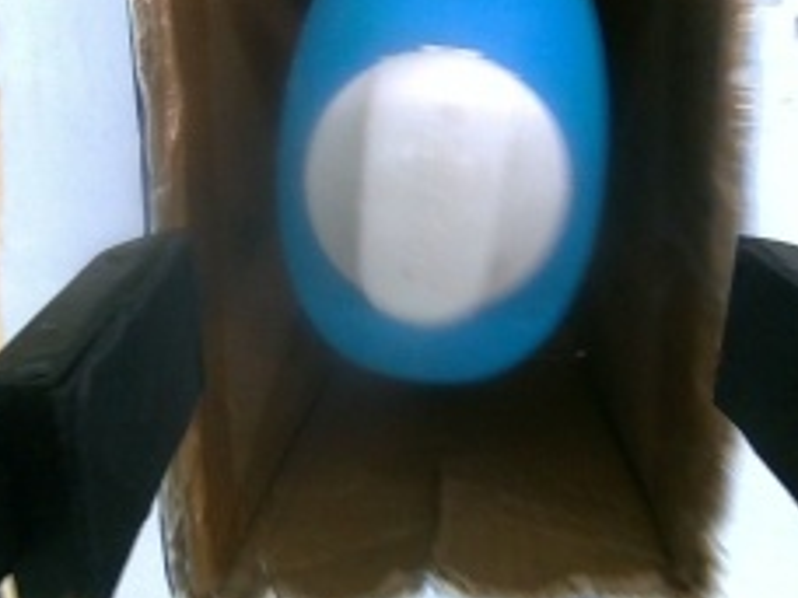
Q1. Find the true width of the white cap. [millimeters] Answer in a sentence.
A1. The real width of the white cap is roughly 35 millimetres.

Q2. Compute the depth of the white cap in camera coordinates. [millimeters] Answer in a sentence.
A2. Relative to the camera, the white cap sits at a depth of 97 millimetres.

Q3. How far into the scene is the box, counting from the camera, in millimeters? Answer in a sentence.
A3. The box appears at a camera distance of 164 millimetres.

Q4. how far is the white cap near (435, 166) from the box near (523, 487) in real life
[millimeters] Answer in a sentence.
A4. The 3D distance between the box near (523, 487) and the white cap near (435, 166) comes to 96 millimetres.

